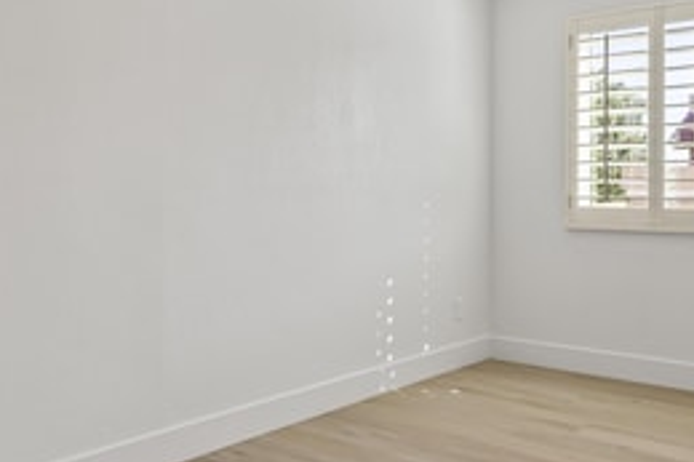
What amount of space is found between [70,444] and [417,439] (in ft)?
4.56

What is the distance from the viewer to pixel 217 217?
319cm

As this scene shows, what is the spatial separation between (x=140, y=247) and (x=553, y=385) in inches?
93.8

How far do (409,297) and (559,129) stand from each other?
1.37 m

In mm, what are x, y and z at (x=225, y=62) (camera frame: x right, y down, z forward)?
(-494, -703, 3184)

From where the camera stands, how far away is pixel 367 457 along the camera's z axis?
3.10 m

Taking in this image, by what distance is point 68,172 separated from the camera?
2.70 metres

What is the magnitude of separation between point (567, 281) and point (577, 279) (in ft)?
0.24

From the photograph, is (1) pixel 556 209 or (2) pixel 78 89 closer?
(2) pixel 78 89

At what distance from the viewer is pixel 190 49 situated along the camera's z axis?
306 centimetres

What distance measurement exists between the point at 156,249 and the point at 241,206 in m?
0.45

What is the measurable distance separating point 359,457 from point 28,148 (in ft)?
5.57

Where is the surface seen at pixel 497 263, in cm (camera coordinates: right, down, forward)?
(97, 20, 480)

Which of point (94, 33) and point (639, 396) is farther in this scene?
point (639, 396)

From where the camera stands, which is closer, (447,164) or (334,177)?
(334,177)

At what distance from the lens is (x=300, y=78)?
11.5ft

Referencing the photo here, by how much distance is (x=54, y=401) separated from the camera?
8.89 feet

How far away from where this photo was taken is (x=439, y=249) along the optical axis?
173 inches

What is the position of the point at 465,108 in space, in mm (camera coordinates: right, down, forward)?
(734, -754, 4588)

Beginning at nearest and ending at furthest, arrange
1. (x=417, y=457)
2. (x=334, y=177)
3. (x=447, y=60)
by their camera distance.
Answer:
(x=417, y=457) < (x=334, y=177) < (x=447, y=60)

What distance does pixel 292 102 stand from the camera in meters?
3.48

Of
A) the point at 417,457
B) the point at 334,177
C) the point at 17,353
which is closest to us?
the point at 17,353

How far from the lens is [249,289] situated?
10.9ft
